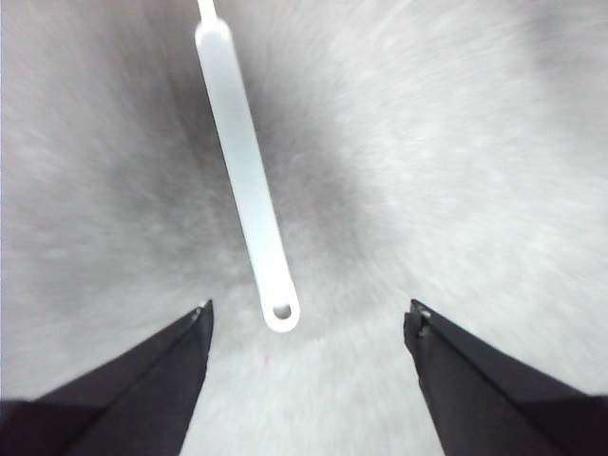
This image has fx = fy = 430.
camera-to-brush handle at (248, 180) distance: 23.0 cm.
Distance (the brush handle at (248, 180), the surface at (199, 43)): 8.9 cm.
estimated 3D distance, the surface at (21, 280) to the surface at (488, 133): 28.1 cm.
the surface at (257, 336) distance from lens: 23.7 cm.
